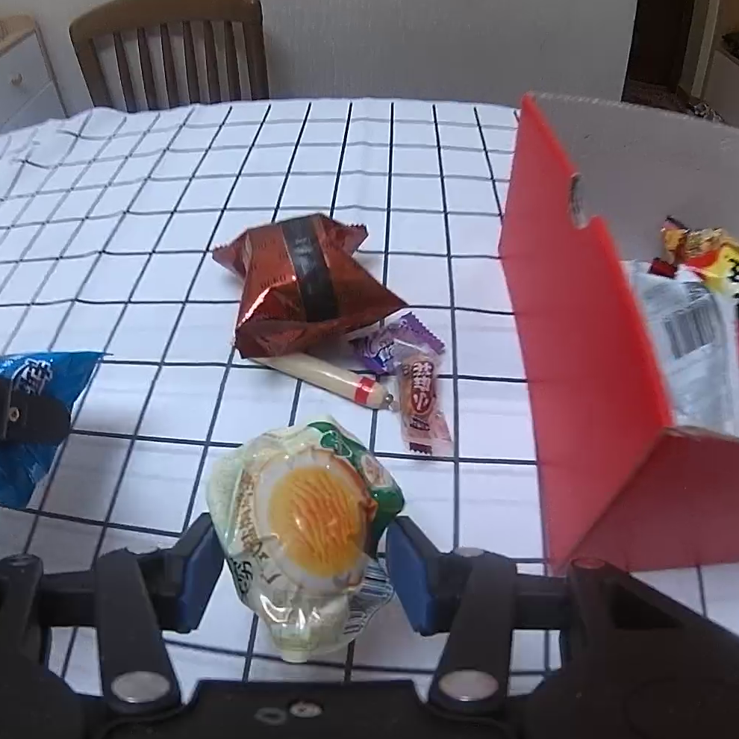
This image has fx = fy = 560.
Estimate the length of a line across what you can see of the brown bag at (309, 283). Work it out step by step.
Real size ≈ 6.4 cm
Opposite edges: (293, 218), (326, 346)
Apparent size = √((326 - 293)² + (346 - 218)²) = 132 px
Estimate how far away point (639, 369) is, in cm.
13.6
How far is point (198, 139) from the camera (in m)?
0.443
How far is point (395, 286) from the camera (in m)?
0.309
